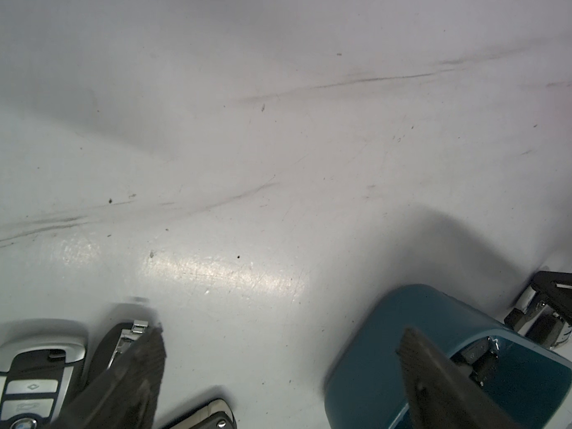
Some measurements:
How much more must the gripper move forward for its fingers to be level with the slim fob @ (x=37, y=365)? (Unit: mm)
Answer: ~26 mm
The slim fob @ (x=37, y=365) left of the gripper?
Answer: yes
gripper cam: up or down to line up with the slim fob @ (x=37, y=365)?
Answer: down
